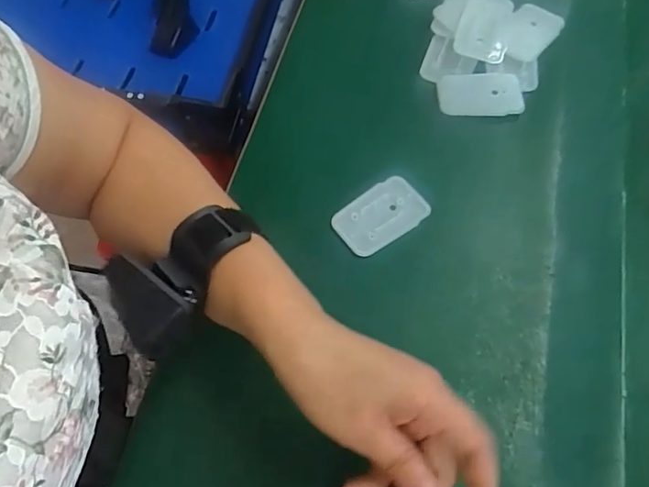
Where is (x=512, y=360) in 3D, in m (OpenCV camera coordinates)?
(0.123, 0.077, 0.336)

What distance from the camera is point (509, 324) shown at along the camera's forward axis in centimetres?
34.6

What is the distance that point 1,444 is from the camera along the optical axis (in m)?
0.18

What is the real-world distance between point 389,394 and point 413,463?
0.04 meters

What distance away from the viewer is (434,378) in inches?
9.69

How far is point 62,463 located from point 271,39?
2.332ft

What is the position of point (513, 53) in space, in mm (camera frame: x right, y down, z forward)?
(160, -160, 435)

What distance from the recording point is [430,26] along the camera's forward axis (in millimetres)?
465

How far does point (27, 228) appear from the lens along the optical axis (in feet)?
0.67

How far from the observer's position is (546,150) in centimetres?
39.9

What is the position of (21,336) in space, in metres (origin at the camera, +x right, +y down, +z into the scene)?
(-0.115, 0.035, 0.195)

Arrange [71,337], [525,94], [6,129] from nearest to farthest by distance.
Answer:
[71,337] → [6,129] → [525,94]

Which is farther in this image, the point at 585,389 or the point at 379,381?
the point at 585,389

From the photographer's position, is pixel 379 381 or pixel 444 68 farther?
pixel 444 68

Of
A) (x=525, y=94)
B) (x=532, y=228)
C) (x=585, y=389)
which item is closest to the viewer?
(x=585, y=389)

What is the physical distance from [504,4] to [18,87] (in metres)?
0.39

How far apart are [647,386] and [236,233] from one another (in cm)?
28.2

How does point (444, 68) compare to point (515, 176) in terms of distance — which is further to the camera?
point (444, 68)

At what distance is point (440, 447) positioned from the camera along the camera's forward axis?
10.05 inches

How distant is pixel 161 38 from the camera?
2.336 ft

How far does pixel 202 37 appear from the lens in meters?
0.71

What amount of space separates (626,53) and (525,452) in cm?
35.4

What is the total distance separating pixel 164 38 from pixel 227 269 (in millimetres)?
555
